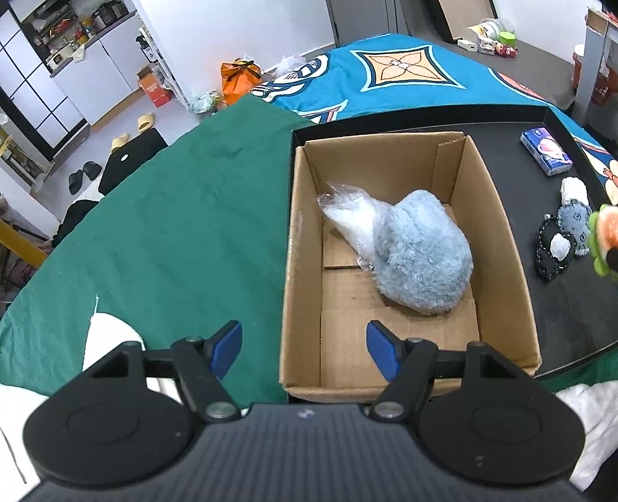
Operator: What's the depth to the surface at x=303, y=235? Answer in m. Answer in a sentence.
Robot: In camera coordinates, the surface at x=303, y=235 has a depth of 0.197 meters.
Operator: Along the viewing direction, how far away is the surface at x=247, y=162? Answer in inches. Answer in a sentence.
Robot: Measured from the camera, the surface at x=247, y=162 is 14.9 inches away.
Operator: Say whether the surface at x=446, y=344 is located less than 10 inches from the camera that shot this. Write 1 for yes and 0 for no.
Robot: 1
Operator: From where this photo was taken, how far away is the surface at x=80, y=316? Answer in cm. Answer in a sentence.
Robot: The surface at x=80, y=316 sits 33.1 centimeters from the camera.
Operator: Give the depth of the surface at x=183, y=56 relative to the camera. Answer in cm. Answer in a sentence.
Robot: Relative to the camera, the surface at x=183, y=56 sits at a depth of 99.2 centimeters.
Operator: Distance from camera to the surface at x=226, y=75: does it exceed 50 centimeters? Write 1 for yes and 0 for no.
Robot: 1
